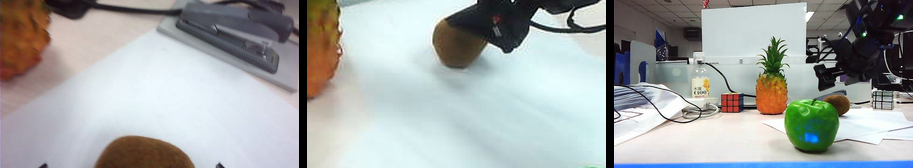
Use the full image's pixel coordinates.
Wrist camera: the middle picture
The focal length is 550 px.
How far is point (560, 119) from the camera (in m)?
0.56
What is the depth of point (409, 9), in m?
0.71
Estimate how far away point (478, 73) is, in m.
0.61
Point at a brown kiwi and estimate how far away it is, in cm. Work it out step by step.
Pixel: (455, 44)
Opposite edges: (432, 34), (477, 59)
Size in pixels = sqrt((477 - 432)^2 + (59 - 34)^2) = 51 px
Actual size ≈ 5.6 cm
Depth = focal length * actual size / size in pixels = 550 * 5.6 / 51 = 60.4 cm
